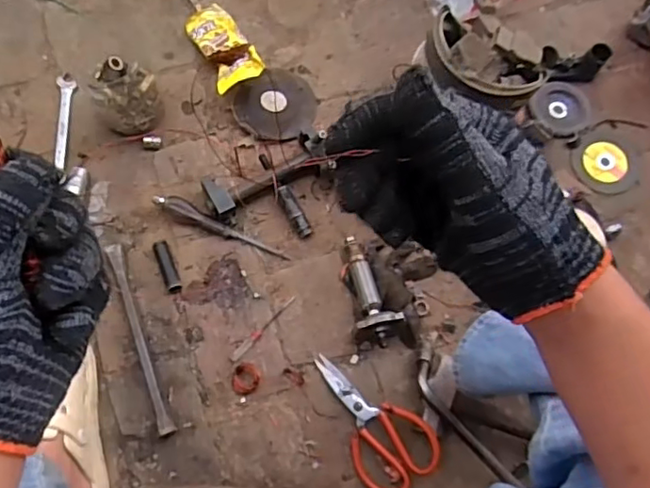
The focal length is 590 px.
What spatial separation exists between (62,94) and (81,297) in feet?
2.266

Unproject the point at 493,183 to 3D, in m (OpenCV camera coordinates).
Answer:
(0.070, -0.025, 0.250)

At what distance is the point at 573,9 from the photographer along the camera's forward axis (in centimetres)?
96.1

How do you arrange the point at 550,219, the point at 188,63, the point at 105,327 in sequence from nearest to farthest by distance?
the point at 550,219 < the point at 105,327 < the point at 188,63

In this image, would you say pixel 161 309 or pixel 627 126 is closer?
pixel 161 309

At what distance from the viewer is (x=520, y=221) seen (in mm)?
253

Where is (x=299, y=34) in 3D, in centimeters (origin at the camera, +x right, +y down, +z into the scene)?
(-4.1, -32.3, 91.9)

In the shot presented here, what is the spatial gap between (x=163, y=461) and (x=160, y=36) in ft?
2.013

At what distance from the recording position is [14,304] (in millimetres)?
241

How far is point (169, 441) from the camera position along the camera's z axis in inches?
29.03

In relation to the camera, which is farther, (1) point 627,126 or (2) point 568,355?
(1) point 627,126

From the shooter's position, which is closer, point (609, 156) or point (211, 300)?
point (211, 300)

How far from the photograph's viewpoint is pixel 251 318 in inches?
31.37

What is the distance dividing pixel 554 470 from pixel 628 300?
21.5 cm

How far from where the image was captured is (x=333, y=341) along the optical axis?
2.615ft

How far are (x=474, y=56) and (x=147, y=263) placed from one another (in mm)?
505

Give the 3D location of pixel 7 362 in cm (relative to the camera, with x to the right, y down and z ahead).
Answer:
(-13.4, 5.0, 23.9)

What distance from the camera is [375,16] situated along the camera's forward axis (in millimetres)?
931

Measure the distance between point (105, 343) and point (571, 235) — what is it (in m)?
0.653

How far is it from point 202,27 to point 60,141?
268 mm

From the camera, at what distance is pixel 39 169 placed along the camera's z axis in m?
0.250

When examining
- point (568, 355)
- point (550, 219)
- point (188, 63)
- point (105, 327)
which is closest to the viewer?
point (550, 219)

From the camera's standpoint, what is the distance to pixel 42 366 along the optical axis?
0.257m
